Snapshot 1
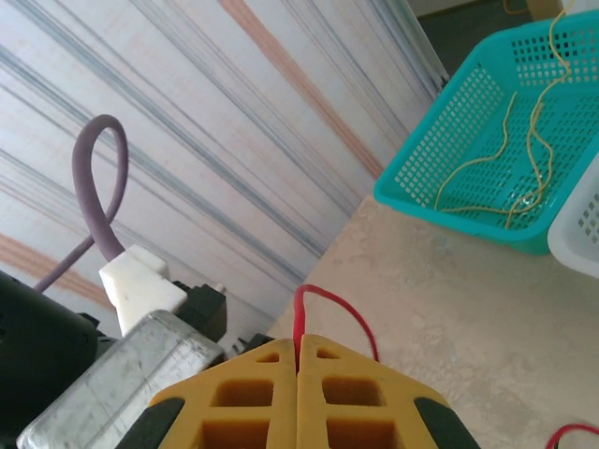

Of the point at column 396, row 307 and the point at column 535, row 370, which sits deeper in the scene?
The point at column 396, row 307
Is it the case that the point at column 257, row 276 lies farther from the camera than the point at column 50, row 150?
Yes
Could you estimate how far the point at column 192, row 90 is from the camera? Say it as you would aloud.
Sixty-one centimetres
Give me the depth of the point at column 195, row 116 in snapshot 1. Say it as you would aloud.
Sixty-three centimetres
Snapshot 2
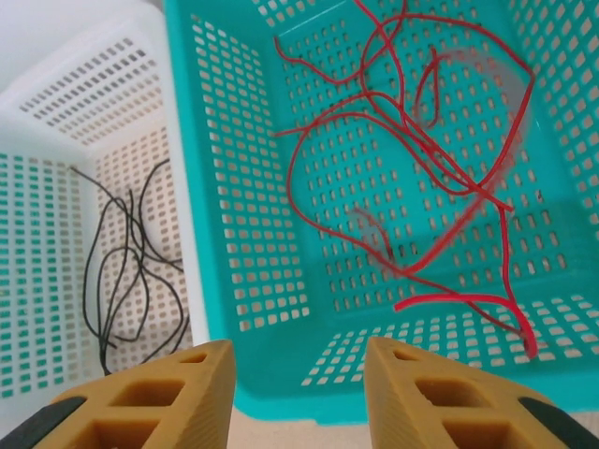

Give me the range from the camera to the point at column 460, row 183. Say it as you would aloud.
Twenty-seven centimetres
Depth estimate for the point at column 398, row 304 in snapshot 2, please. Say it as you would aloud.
Twenty-eight centimetres
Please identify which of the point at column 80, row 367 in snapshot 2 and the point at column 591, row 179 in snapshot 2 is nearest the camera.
The point at column 591, row 179 in snapshot 2
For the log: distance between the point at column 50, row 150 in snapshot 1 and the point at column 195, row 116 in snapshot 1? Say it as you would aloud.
Twenty-two centimetres
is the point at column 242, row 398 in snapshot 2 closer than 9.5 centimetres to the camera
No
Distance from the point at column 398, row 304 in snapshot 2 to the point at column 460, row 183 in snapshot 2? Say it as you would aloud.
Ten centimetres
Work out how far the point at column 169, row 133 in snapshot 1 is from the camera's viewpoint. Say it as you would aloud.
Sixty-one centimetres
